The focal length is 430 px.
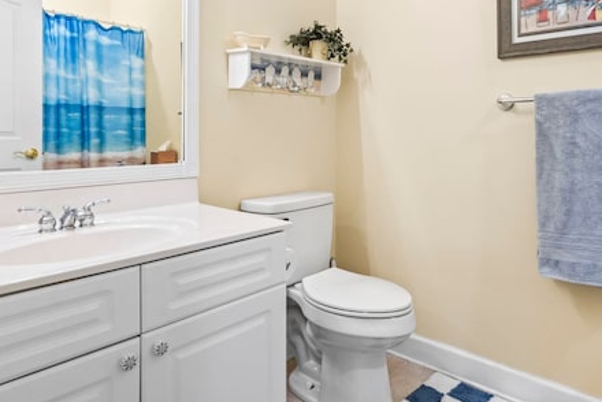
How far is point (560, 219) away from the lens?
4.87 feet

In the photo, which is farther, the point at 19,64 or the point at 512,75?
the point at 512,75

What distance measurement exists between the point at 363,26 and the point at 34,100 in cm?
148

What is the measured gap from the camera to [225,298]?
4.13ft

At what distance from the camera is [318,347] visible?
1.93 m

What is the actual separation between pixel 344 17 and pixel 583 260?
1634 mm

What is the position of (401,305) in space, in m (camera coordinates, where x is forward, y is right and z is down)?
(1.59, 0.37, 0.39)

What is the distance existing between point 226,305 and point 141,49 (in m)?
0.99

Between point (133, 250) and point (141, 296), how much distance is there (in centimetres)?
11

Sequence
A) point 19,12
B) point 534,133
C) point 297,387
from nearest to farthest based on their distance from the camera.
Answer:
1. point 19,12
2. point 534,133
3. point 297,387

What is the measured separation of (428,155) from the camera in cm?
197

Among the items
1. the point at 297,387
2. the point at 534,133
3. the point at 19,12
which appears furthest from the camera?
the point at 297,387

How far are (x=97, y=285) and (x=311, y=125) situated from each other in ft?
4.69

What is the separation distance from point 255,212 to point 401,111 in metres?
0.85

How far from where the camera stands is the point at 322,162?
231 centimetres

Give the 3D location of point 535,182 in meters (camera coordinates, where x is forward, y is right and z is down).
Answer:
(1.59, 0.91, -0.07)

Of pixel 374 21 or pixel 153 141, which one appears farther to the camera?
pixel 374 21

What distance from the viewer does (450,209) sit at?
1.92 meters

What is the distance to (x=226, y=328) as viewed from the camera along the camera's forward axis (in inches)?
50.0

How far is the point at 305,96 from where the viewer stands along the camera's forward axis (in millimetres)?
2176

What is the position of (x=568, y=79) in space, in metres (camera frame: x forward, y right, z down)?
(1.51, 1.01, -0.46)

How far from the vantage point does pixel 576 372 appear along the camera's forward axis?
62.6 inches

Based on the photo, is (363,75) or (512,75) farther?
(363,75)
